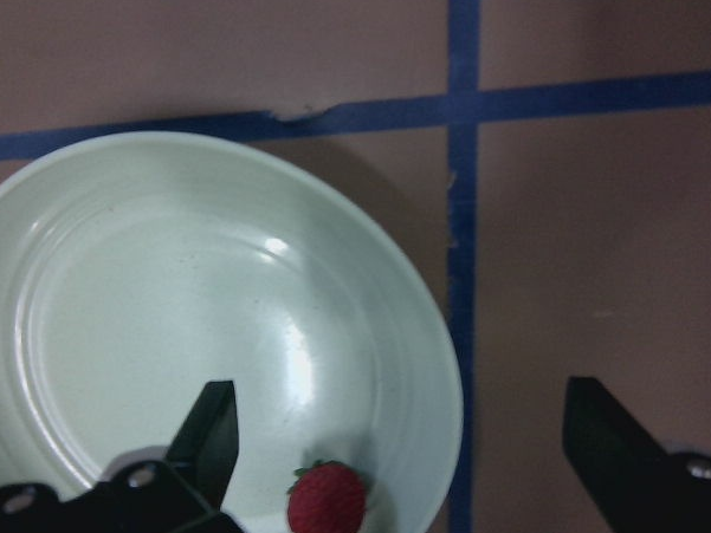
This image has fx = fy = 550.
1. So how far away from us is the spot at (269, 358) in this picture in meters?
about 0.214 meters
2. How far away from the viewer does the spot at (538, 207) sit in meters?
about 0.188 meters
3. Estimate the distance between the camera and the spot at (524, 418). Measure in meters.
about 0.214 meters
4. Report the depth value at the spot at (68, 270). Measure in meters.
about 0.210 meters
